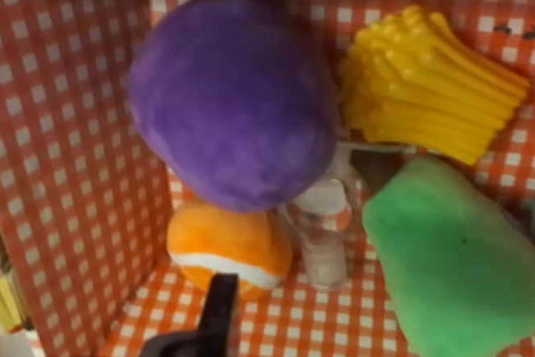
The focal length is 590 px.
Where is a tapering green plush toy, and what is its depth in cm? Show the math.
Location: (459, 268)
Opposite edges: (377, 192), (516, 343)
Span in pixels = sqrt((516 - 377)**2 + (343 - 192)**2) = 205 px
Real span ~ 7.8 cm
Depth = focal length * real span / span in pixels = 590 * 7.8 / 205 = 22.4 cm
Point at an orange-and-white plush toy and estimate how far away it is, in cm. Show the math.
Location: (229, 247)
Opposite edges: (166, 240), (291, 262)
Span in pixels = sqrt((291 - 166)**2 + (262 - 240)**2) = 127 px
Real span ~ 5.7 cm
Depth = focal length * real span / span in pixels = 590 * 5.7 / 127 = 26.5 cm
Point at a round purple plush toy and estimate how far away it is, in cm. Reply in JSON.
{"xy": [238, 102], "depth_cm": 17.3}
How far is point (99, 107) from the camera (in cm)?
22.5
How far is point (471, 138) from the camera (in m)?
0.22
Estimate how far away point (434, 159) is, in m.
0.24
